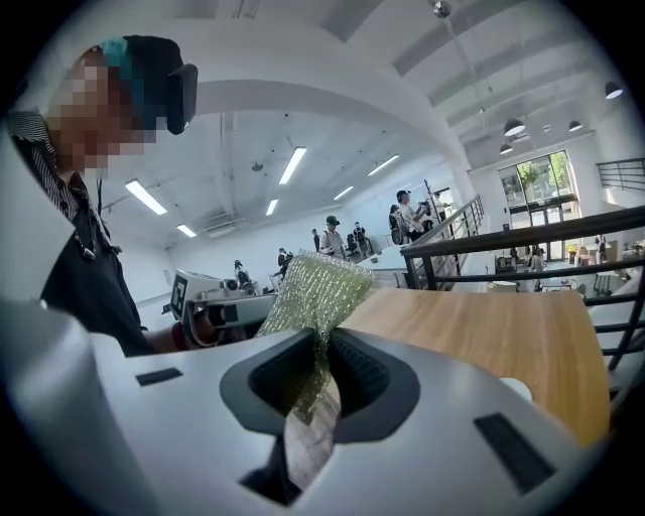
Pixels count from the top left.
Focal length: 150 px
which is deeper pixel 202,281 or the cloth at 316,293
pixel 202,281

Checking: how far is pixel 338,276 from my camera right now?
4.7in

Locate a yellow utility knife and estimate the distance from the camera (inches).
I can't see the yellow utility knife here.

